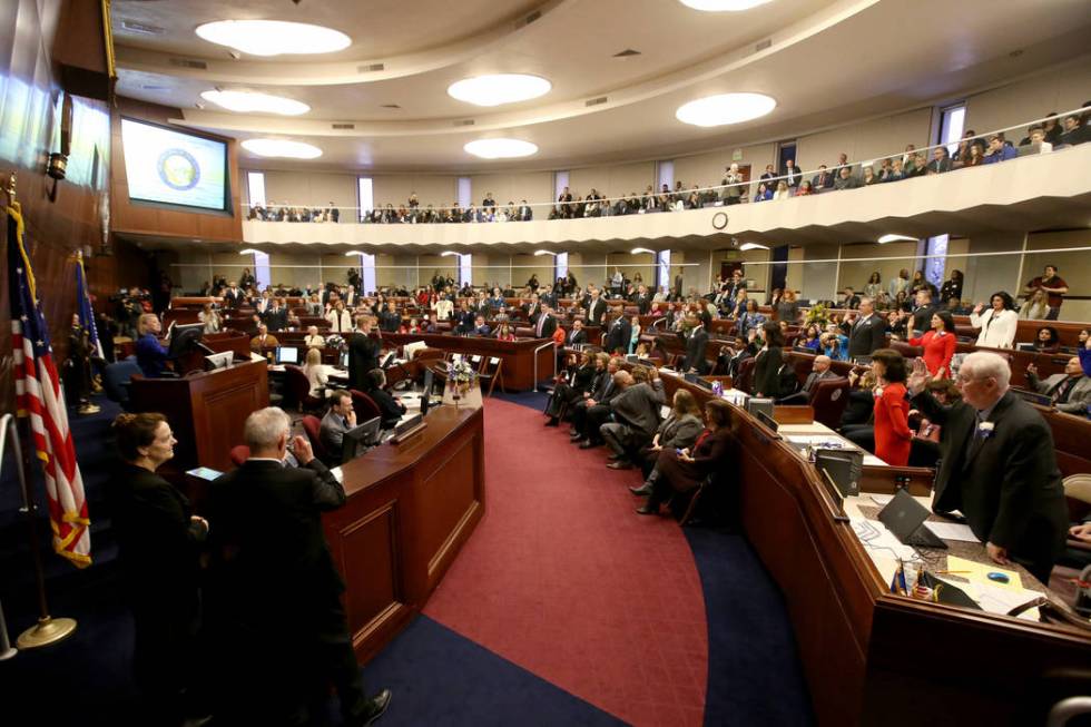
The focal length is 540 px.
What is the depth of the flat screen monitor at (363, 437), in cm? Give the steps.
Edge pixels: (379, 417), (343, 464)
Real size ≈ 42.7 cm
Apparent size = √((379 - 343)² + (464 - 417)²) = 59 px
Depth = focal length × real size / apparent size = 540 × 42.7 / 59 = 390.8 cm
